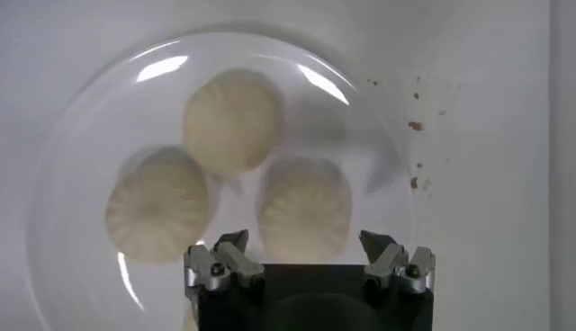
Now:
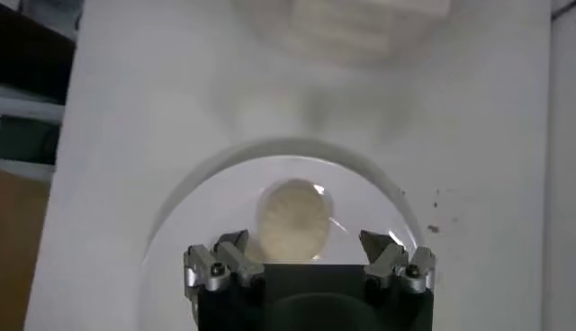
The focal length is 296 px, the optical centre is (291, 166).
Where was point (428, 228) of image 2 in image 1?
[410, 125]
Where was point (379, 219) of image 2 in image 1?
[343, 116]
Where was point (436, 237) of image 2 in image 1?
[420, 135]
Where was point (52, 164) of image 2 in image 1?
out of view
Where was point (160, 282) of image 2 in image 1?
[56, 221]
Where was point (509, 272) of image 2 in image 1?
[515, 174]
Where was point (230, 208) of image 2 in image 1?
[142, 116]
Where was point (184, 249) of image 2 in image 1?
[84, 175]
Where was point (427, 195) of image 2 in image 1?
[405, 85]
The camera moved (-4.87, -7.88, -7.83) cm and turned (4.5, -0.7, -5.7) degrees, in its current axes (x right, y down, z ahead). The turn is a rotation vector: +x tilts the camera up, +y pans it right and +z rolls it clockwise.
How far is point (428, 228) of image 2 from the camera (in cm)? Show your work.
Match in image 1: (410, 125)
Lens distortion: small
With the camera's turn undone = (410, 125) rotated by (-4.5, 0.7, 5.7) degrees = (416, 160)
Disparity in y = 160 - 228 = -68 px
Pixels from centre = 160 - 166 = -6 px
Depth = (focal length · move down - pixels from centre · move ahead) / disparity = (296 · (-7.88) - (-6) · (-7.83)) / (-68) = (-2332.48 - 46.98) / (-68) = -2379.46 / (-68) = 35.0 cm
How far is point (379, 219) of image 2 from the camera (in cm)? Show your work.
Match in image 1: (343, 116)
Lens distortion: small
With the camera's turn undone = (343, 116) rotated by (-4.5, 0.7, 5.7) degrees = (350, 145)
Disparity in y = 145 - 219 = -74 px
Pixels from centre = 145 - 166 = -21 px
Depth = (focal length · move down - pixels from centre · move ahead) / disparity = (296 · (-7.88) - (-21) · (-7.83)) / (-74) = (-2332.48 - 164.43) / (-74) = -2496.91 / (-74) = 33.7 cm
